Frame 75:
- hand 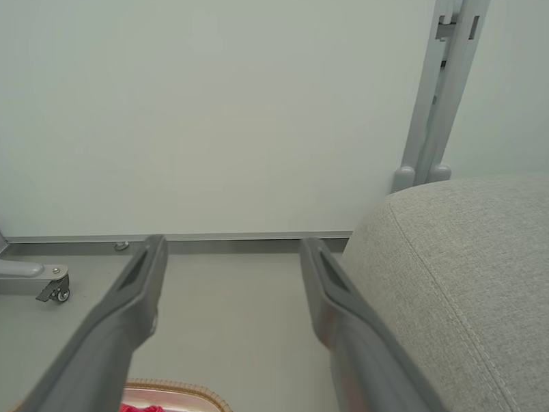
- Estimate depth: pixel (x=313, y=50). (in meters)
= 0.598
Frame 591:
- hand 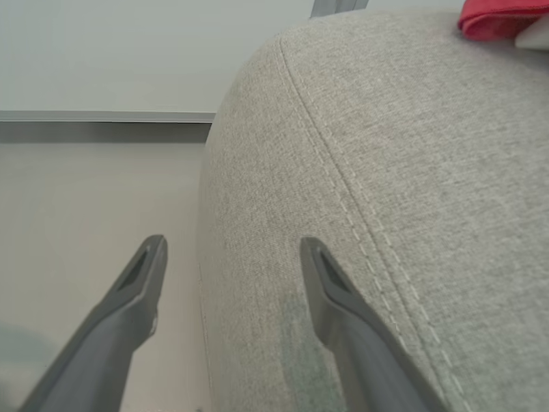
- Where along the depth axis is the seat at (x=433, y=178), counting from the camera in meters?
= 0.129
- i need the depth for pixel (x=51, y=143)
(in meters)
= 0.551
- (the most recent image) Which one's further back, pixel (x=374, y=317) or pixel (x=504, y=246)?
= pixel (x=504, y=246)
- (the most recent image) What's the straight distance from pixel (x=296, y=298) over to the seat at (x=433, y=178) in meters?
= 0.066
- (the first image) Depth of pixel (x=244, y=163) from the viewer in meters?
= 0.699
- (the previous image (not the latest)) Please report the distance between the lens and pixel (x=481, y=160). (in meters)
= 0.729
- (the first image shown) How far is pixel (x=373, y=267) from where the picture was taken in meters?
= 0.396
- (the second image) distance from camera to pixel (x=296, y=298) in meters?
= 0.130
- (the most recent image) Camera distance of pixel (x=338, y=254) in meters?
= 0.126
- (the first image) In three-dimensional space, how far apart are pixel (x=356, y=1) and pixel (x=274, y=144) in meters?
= 0.269
